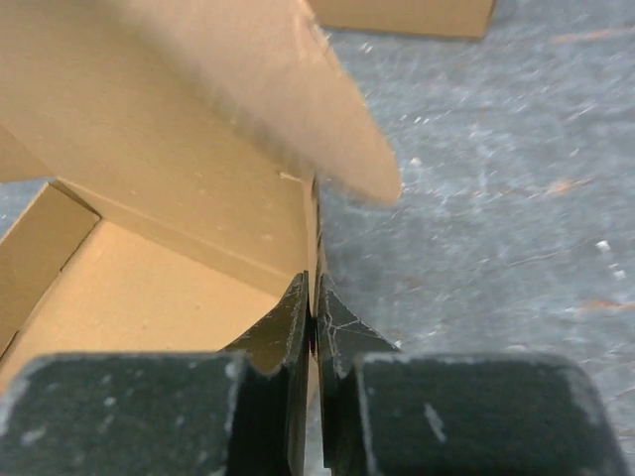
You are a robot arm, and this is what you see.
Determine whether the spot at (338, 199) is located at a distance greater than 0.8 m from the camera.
no
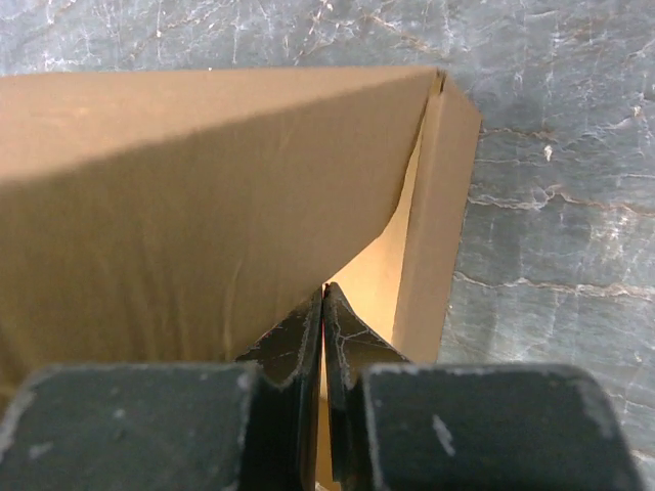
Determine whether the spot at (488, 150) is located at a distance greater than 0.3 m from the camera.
no
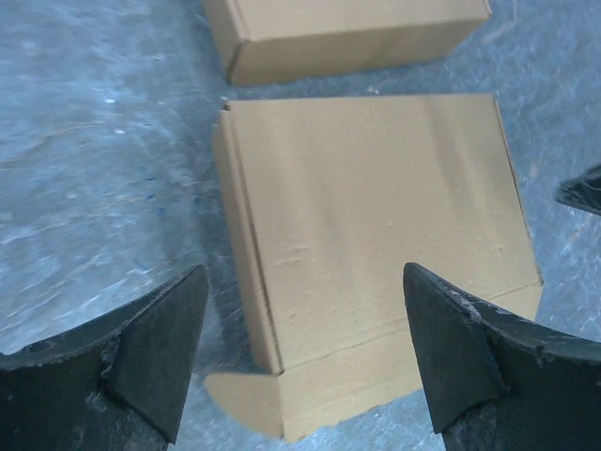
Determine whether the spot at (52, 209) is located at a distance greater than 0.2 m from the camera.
yes
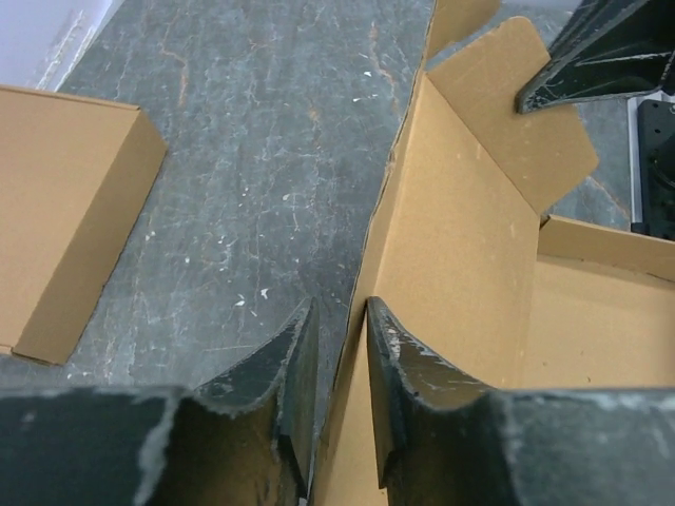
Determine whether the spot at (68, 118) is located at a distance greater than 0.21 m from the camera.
yes
